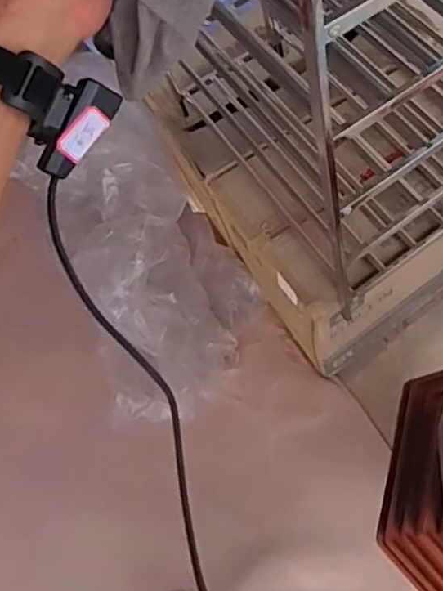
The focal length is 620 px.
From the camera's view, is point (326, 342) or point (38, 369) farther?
point (38, 369)

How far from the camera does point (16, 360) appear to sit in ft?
5.360

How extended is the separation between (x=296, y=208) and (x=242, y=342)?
0.441 m

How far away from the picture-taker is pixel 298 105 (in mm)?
1106

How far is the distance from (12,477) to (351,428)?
735 mm

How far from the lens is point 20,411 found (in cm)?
158.4

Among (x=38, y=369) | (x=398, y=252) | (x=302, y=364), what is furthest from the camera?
(x=38, y=369)

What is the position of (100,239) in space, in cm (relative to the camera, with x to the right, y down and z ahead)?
(-27.4, -14.0, 148.9)

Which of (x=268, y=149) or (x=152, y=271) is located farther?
(x=152, y=271)

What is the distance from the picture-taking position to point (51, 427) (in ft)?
5.099

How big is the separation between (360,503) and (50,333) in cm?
81.9

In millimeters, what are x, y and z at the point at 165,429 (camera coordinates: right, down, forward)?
(-108, 263, 1426)

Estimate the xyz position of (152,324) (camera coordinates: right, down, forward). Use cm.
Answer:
(-14.3, 4.8, 142.1)

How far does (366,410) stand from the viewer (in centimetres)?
144.2

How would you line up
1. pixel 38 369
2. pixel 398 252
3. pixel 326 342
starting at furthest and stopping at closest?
pixel 38 369, pixel 326 342, pixel 398 252

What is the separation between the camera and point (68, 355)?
159.8cm

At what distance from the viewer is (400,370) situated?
1.431 m

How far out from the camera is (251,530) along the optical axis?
1.364 meters

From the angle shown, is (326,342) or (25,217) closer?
(326,342)

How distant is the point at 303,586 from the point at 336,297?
1.937 feet

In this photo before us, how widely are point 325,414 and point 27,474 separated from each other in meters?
0.652

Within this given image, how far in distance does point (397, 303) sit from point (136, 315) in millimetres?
565

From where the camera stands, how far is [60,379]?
158.1 cm
